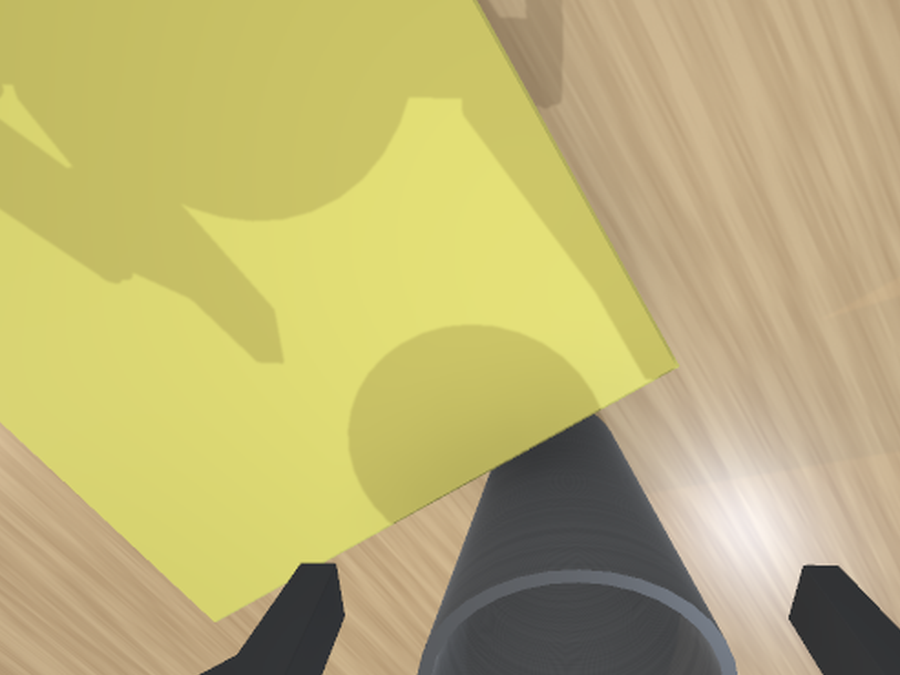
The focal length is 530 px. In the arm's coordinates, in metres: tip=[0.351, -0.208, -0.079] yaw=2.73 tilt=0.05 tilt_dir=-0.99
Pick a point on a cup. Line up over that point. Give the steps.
Cup: pixel (574, 648)
Going straight down, the gripper lands at: (563, 529)
Offset right in the image ≈ 0.007 m
Offset up in the image ≈ -0.055 m
Image right, in the arm's axes = (cos(yaw), sin(yaw)) = (cos(2.73), sin(2.73)) = (-0.916, 0.400)
Image up, in the arm's axes = (-sin(yaw), cos(yaw)) = (-0.400, -0.916)
Move = offset right · image right + offset up · image up = 0.007 · (-0.916, 0.400) + (-0.055) · (-0.400, -0.916) = (0.016, 0.053) m
Target = tip + move = (0.351, -0.208) + (0.016, 0.053) = (0.367, -0.155) m
Distance to move = √(0.016² + 0.053²) = 0.055 m
Lined up before the move (within 0.02 m)? 0.055 ≥ 0.02, so no
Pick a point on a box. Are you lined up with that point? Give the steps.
Box: pixel (260, 252)
Going straight down, the gripper lands at: (563, 529)
Offset right in the image ≈ -0.071 m
Offset up in the image ≈ 0.057 m
Image right, in the arm's axes = (cos(yaw), sin(yaw)) = (cos(2.73), sin(2.73)) = (-0.916, 0.400)
Image up, in the arm's axes = (-sin(yaw), cos(yaw)) = (-0.400, -0.916)
Move = offset right · image right + offset up · image up = -0.071 · (-0.916, 0.400) + 0.057 · (-0.400, -0.916) = (0.042, -0.081) m
Target = tip + move = (0.351, -0.208) + (0.042, -0.081) = (0.393, -0.289) m
Distance to move = √(0.042² + (-0.081)²) = 0.091 m
Lined up (within 0.02 m)? 0.091 ≥ 0.02, so no
